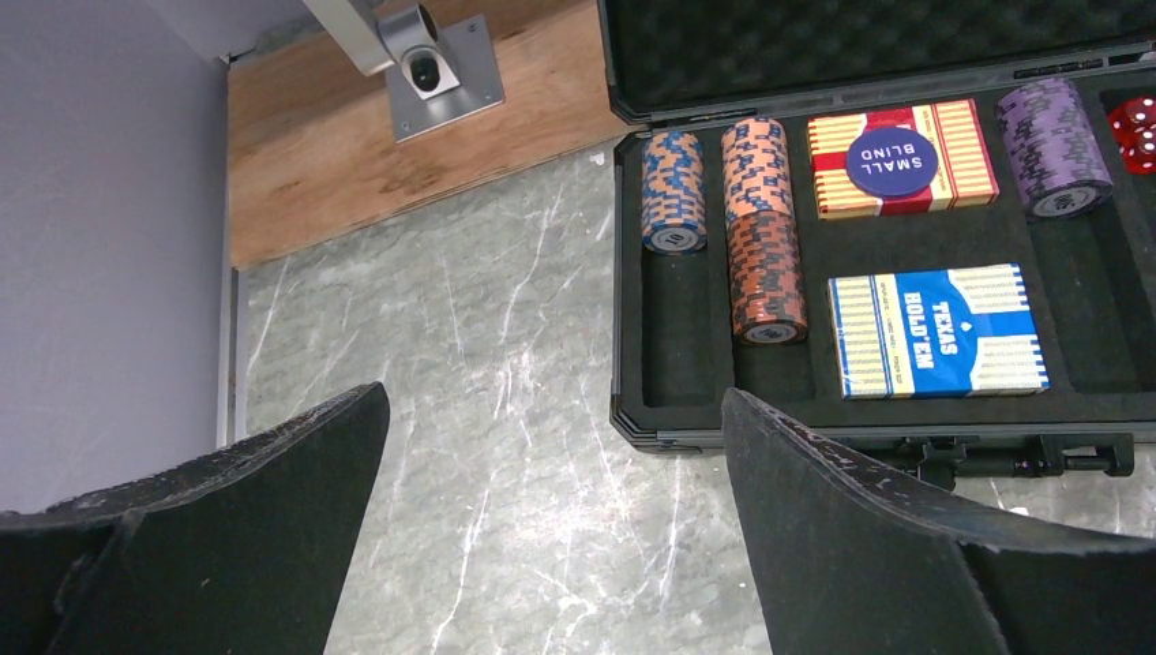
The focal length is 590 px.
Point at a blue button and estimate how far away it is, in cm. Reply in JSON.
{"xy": [893, 160], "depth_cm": 32.9}
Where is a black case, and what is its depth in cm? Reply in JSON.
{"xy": [788, 60], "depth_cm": 37.5}
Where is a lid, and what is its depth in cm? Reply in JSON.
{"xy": [700, 53], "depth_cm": 38.5}
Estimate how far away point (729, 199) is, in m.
0.350
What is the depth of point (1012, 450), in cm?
30.4
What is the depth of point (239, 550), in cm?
8.5
